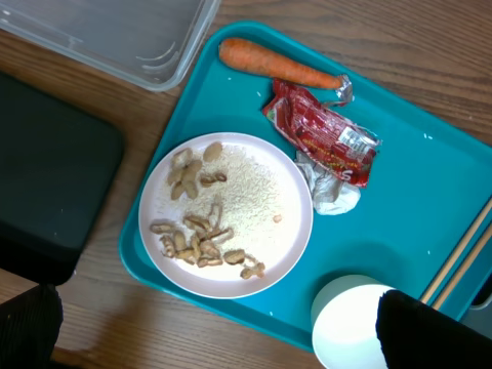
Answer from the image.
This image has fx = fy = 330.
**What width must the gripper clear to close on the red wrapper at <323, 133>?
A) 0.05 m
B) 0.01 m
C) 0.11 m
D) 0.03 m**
A

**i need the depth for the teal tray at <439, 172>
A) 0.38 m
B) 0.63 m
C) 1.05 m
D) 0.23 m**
A

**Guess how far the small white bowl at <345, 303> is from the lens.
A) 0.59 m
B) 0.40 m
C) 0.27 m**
B

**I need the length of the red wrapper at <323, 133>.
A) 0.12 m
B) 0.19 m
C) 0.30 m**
A

